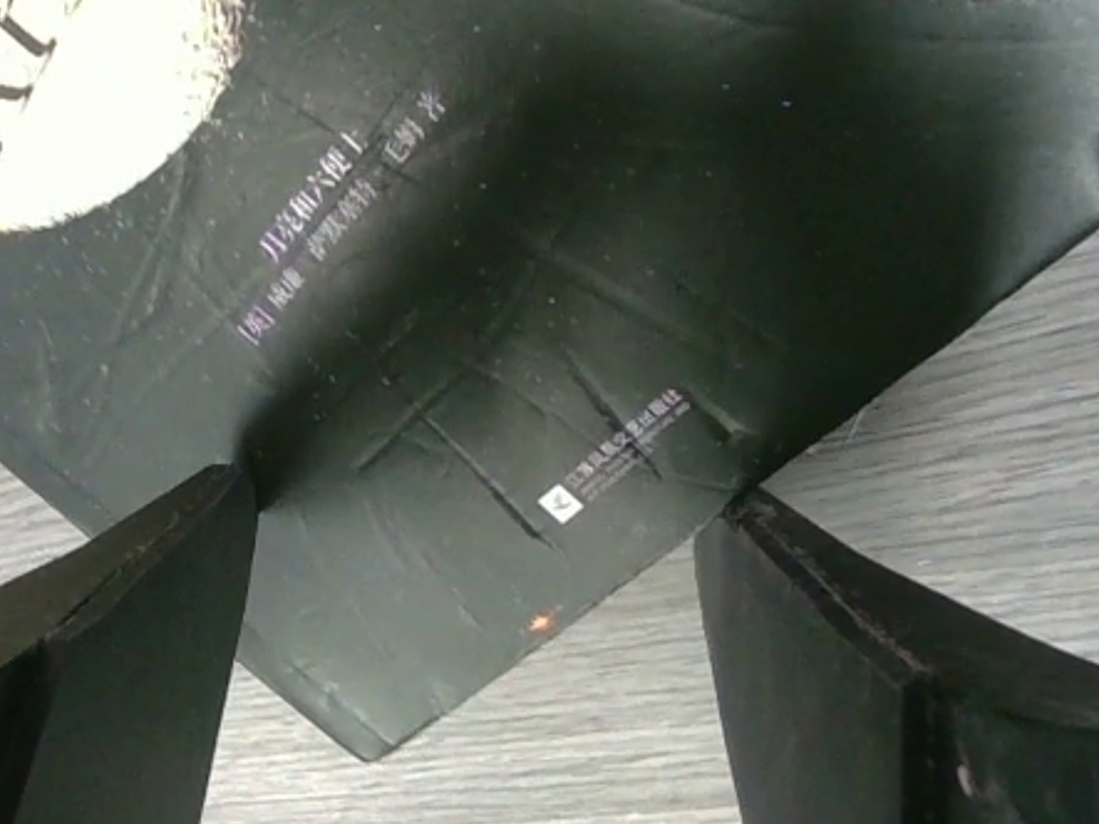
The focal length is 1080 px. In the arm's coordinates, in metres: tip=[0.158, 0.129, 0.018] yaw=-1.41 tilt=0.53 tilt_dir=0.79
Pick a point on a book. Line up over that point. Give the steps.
Book: pixel (442, 127)
Where the gripper would land: (466, 493)
Offset right in the picture ≈ 0.000 m
Offset up in the picture ≈ 0.053 m
Picture right, in the arm's axes = (cos(yaw), sin(yaw)) = (cos(-1.41), sin(-1.41)) = (0.160, -0.987)
Picture up, in the arm's axes = (-sin(yaw), cos(yaw)) = (0.987, 0.160)
Move = offset right * picture right + offset up * picture up = 0.000 * (0.160, -0.987) + 0.053 * (0.987, 0.160) = (0.052, 0.008) m
New position = tip + move = (0.158, 0.129) + (0.052, 0.008) = (0.210, 0.137) m
Distance to move = sqrt(0.052^2 + 0.008^2) = 0.053 m
Lined up before moving (within 0.02 m)? 0.053 >= 0.02, so no
